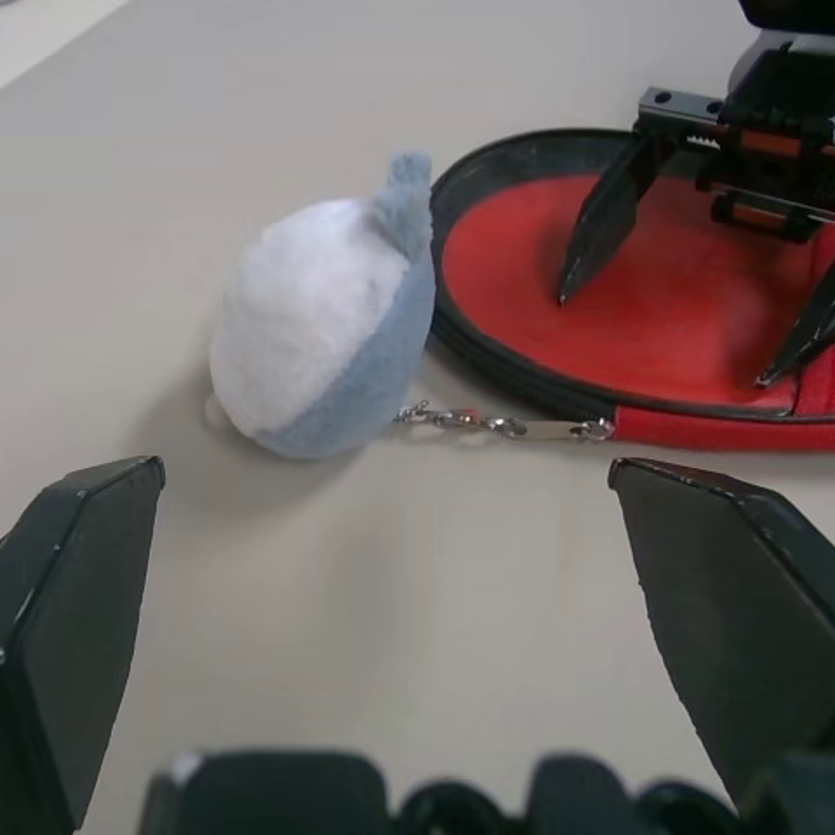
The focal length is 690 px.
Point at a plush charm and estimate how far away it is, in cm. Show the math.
Location: (317, 348)
Edges: (287, 454), (359, 198)
Size in pixels = sqrt((359 - 287)^2 + (454 - 198)^2) = 266 px
Physical size: about 8.1 cm
Distance = focal length * physical size / size in pixels = 690 * 8.1 / 266 = 21.0 cm
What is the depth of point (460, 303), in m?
0.264
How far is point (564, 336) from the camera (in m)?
0.250
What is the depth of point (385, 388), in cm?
20.7
